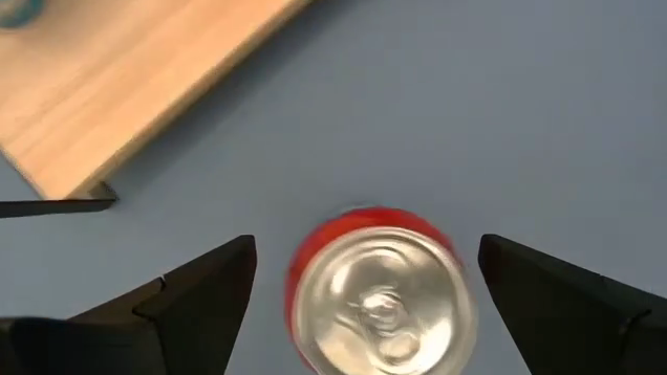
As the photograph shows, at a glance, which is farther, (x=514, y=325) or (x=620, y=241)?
(x=620, y=241)

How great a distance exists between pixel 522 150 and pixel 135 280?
26.9cm

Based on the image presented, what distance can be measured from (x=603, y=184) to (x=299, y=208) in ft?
0.672

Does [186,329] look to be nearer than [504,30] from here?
Yes

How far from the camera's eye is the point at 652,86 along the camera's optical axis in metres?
0.226

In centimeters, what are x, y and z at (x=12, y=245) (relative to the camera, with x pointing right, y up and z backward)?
(-20.8, -3.8, -21.9)

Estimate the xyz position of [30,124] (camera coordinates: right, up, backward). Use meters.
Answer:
(-0.158, 0.033, -0.177)

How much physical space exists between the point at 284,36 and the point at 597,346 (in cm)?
22.7

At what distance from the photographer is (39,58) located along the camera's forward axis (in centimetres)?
17.8

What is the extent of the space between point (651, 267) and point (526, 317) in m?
0.217

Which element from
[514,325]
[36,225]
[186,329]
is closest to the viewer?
[186,329]

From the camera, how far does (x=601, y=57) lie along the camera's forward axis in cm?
22.7

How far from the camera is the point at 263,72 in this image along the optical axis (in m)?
0.226

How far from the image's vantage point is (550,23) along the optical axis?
0.228 m

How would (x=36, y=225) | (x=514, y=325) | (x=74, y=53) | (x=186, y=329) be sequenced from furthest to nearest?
1. (x=36, y=225)
2. (x=74, y=53)
3. (x=514, y=325)
4. (x=186, y=329)

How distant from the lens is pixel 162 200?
222 mm

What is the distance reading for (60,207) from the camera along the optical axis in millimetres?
184

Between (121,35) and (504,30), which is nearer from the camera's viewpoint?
(121,35)

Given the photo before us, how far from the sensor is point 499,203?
0.224 metres

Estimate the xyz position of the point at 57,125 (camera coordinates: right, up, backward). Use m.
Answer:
(-0.144, 0.033, -0.177)

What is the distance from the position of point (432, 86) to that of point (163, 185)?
0.190 metres

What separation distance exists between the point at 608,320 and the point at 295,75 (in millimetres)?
207

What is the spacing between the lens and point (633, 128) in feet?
0.739
